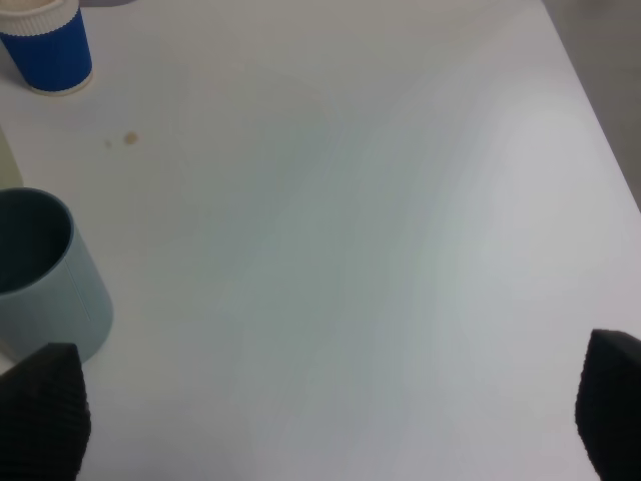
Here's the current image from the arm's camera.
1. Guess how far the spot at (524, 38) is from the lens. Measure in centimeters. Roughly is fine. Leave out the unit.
60
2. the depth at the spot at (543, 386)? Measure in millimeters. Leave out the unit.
373
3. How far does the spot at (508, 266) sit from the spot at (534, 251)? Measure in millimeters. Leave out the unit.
26
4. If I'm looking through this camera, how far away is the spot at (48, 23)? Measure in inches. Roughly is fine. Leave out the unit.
18
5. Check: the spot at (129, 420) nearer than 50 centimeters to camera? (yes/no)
Yes
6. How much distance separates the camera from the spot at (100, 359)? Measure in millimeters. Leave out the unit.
373
